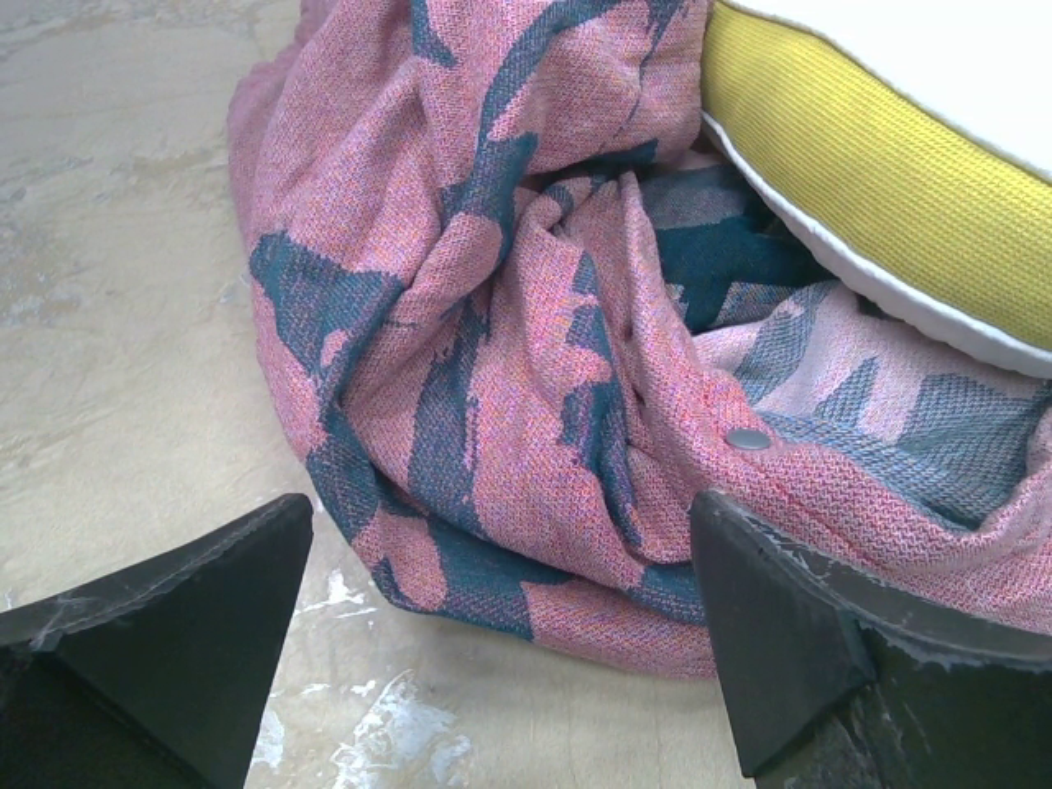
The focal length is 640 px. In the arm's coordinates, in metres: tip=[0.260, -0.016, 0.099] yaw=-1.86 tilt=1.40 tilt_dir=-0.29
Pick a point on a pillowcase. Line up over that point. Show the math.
Pillowcase: pixel (543, 329)
Going straight down, the gripper lands at: (510, 576)
Gap right in the image ≈ 0.011 m
Gap up in the image ≈ 0.068 m
Image right, in the arm's axes = (cos(yaw), sin(yaw)) = (cos(-1.86), sin(-1.86)) = (-0.285, -0.958)
Image up, in the arm's axes = (-sin(yaw), cos(yaw)) = (0.958, -0.285)
Move = gap right * image right + gap up * image up = 0.011 * (-0.285, -0.958) + 0.068 * (0.958, -0.285) = (0.062, -0.030) m
Goal = tip + move = (0.260, -0.016) + (0.062, -0.030) = (0.322, -0.046) m
Length of the move = sqrt(0.062^2 + (-0.030)^2) = 0.069 m
Lined up before the move (within 0.02 m)? 0.069 >= 0.02, so no
